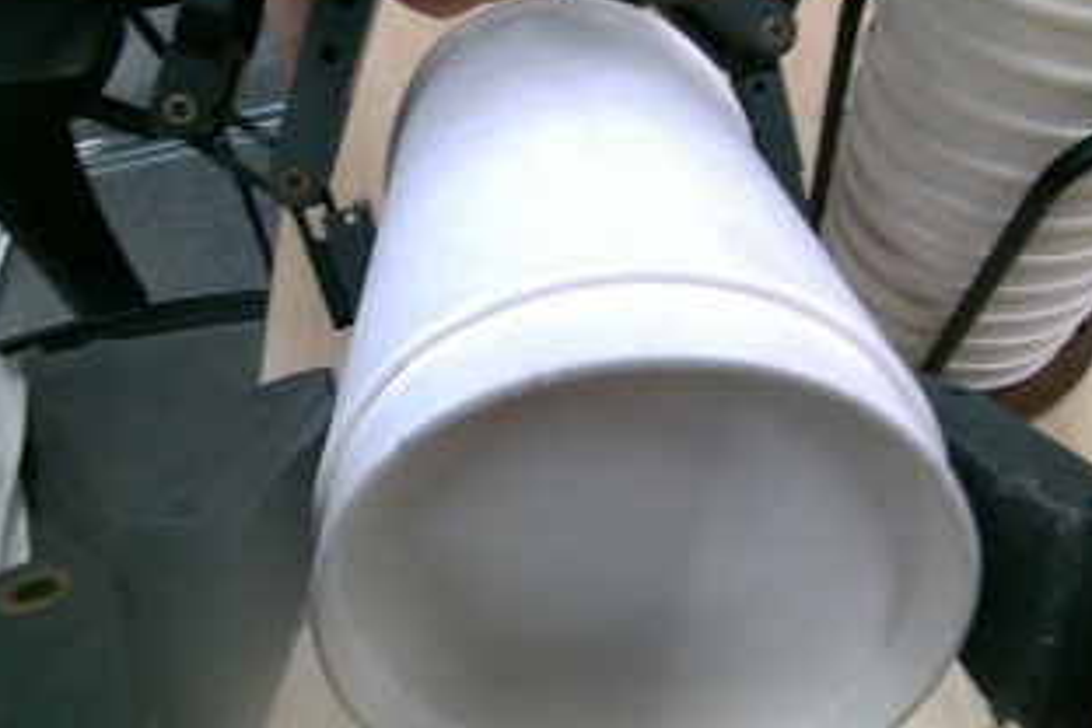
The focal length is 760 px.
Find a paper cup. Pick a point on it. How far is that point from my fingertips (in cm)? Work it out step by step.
Where the fingertips would meet: at (593, 425), depth: about 11.2 cm
Paper cup: at (645, 568), depth: about 7.8 cm
Ahead = object depth - fingertip depth = 7.8 - 11.2 = -3.4 cm
Right of the fingertips: about 0.3 cm
Down from the fingertips: about 1.2 cm
Total distance = sqrt(ahead^2 + right^2 + down^2) = sqrt((-3.4)^2 + 0.3^2 + 1.2^2) = 3.6 cm
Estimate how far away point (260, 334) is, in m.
0.430
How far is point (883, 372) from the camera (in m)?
0.071
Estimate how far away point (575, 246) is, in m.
0.071
